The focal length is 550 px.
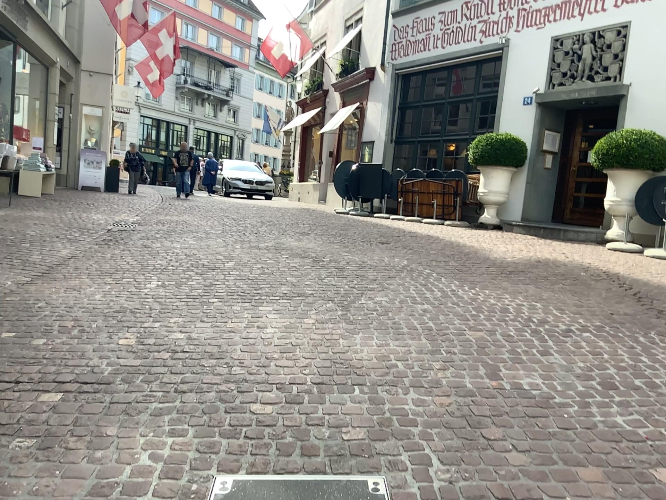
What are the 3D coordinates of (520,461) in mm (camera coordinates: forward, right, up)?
(2264, 788, -861)

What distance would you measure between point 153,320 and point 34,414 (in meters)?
1.42

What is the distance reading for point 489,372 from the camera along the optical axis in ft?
10.3

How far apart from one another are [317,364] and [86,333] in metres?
1.55

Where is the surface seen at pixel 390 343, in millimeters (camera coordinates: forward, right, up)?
(3551, 401, -599)

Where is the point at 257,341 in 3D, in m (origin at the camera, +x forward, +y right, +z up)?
(3.51, -0.44, -0.58)

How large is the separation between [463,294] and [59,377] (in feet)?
10.8

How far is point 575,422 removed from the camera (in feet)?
8.59

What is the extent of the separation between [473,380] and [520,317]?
1370 mm

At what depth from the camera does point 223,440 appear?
2340 mm

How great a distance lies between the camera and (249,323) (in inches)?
152

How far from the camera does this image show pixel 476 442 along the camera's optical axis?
2.39m

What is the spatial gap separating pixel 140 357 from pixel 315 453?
139 cm

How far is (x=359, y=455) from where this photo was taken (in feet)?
7.44

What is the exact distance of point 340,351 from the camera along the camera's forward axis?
3383mm

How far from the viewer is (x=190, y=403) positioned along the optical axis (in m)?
2.65

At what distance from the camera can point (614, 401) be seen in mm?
2852
